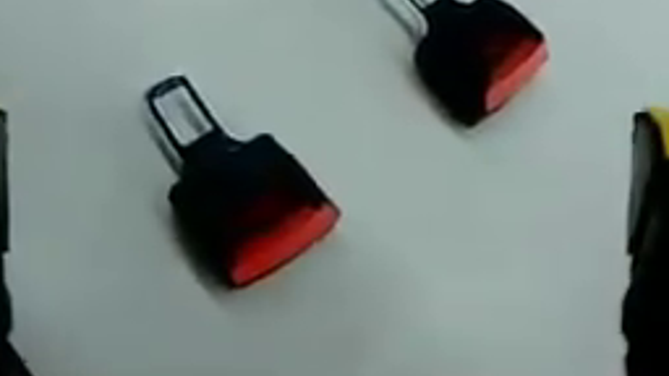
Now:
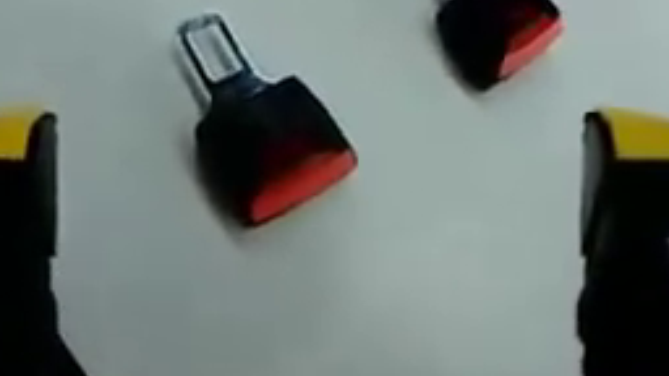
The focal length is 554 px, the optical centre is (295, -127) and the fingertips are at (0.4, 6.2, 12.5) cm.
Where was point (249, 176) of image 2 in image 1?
[228, 239]
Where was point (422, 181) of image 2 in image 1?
[414, 226]
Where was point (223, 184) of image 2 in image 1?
[202, 248]
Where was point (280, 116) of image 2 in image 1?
[255, 175]
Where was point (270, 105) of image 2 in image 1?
[244, 165]
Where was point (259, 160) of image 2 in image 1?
[237, 222]
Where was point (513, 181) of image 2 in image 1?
[513, 215]
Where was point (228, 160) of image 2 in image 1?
[206, 224]
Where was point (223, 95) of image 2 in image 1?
[195, 157]
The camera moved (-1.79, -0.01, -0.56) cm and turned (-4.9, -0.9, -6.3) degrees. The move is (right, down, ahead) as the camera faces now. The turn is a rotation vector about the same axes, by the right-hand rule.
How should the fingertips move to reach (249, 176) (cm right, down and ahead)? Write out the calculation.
Same point in image 1: (228, 239)
Lens distortion: too large to triangulate
Depth ≈ 17.4 cm
Right of the camera ≈ -1.6 cm
Down from the camera ≈ 10.7 cm
From the fingertips = (right, down, depth) - fingertips = (-1.6, 10.7, 17.4) - (0.4, 6.2, 12.5) = (-2.0, 4.5, 4.9) cm
Between the fingers? no
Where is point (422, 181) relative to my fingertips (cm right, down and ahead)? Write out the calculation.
Same point in image 1: (414, 226)
Lens distortion: too large to triangulate
Depth ≈ 20.4 cm
Right of the camera ≈ 5.3 cm
Down from the camera ≈ 13.0 cm
From the fingertips = (right, down, depth) - fingertips = (5.3, 13.0, 20.4) - (0.4, 6.2, 12.5) = (4.9, 6.8, 7.9) cm
Between the fingers? no
